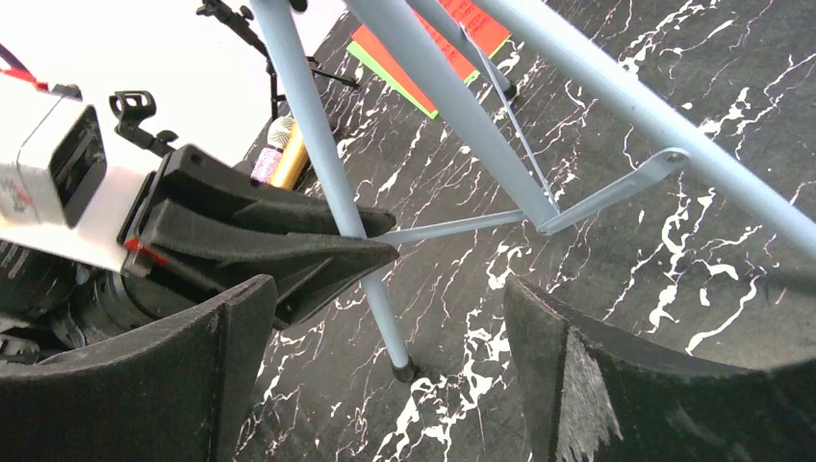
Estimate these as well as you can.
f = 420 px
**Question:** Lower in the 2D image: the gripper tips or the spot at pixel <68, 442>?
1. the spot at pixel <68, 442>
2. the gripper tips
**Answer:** 1

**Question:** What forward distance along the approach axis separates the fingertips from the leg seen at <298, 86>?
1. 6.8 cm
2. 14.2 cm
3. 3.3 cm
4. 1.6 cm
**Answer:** 1

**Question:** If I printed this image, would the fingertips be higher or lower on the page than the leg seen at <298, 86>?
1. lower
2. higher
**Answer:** 1

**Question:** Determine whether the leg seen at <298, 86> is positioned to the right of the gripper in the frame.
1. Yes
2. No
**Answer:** 2

